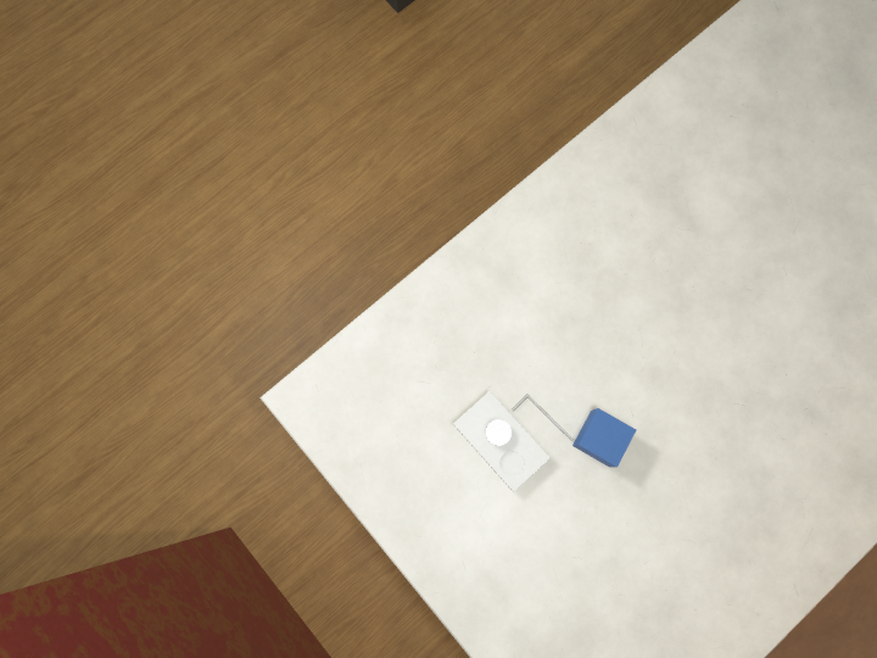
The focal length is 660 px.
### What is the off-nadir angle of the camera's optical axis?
12°.

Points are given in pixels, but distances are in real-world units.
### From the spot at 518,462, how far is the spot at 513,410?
6.0 centimetres.

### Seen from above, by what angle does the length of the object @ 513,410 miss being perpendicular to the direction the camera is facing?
46°.

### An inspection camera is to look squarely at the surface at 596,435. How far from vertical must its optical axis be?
0°.

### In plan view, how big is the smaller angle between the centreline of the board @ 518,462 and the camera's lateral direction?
48°.

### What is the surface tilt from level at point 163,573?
90°.

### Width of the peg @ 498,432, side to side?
2.8 centimetres.

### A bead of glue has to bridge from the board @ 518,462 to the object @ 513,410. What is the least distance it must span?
0.6 centimetres.

